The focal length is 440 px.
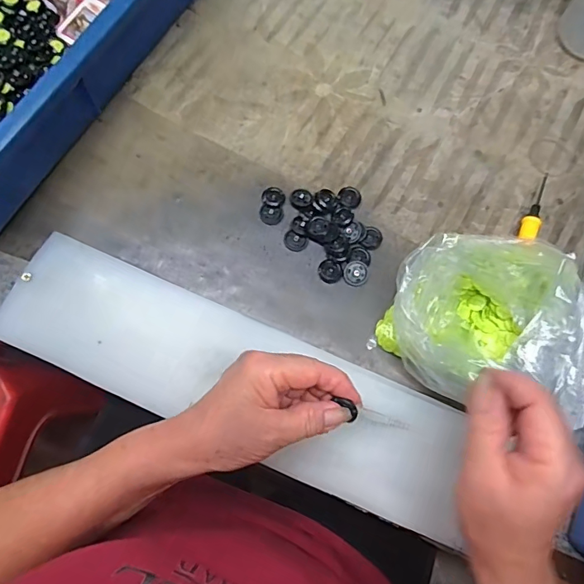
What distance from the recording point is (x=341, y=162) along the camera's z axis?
1.290ft

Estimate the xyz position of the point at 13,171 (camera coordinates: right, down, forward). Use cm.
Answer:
(-20.2, -8.8, 31.8)

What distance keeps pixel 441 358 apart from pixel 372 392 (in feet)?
0.20

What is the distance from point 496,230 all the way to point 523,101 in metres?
0.14

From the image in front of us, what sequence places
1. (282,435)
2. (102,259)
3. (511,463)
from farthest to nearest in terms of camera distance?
(102,259) > (282,435) > (511,463)

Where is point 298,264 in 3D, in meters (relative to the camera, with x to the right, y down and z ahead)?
(0.005, -0.023, 0.367)

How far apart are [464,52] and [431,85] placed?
0.168ft

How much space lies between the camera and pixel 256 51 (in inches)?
16.42

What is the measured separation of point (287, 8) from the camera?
0.43 metres

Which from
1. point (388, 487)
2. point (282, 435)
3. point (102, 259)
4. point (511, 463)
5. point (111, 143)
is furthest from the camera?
point (111, 143)

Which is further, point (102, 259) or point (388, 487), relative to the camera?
point (102, 259)

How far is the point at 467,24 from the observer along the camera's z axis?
434 millimetres

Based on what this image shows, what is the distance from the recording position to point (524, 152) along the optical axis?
15.89 inches

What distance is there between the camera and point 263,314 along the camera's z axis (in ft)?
1.16

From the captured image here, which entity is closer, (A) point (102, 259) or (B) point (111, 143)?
(A) point (102, 259)

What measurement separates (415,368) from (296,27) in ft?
1.12

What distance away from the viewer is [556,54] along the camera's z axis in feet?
1.42

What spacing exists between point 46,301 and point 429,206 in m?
0.32

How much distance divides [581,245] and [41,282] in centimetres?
45.1

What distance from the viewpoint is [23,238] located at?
1.182ft

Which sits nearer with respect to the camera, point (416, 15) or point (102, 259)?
point (102, 259)

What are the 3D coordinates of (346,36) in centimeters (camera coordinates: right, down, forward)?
(5.3, -24.9, 42.5)

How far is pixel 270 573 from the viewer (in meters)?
0.26
